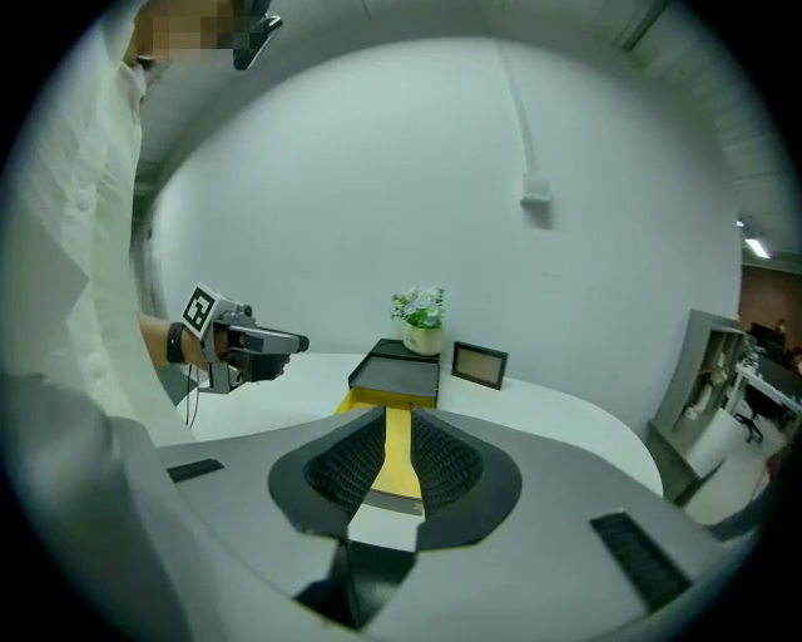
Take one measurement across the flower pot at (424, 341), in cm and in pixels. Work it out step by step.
True span ≈ 10.8 cm
Edges: (404, 338), (441, 343)
Apparent span = √((441 - 404)² + (343 - 338)²) = 37 px
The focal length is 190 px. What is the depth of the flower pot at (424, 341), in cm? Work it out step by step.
Distance from the camera = focal length · true span / apparent span = 190 · 10.8 / 37 = 55.5 cm
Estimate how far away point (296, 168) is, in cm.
60.2
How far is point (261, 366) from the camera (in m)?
0.247
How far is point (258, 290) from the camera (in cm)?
78.0
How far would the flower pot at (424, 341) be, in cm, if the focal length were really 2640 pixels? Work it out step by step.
Distance from the camera = focal length · true span / apparent span = 2640 · 10.8 / 37 = 770.6 cm
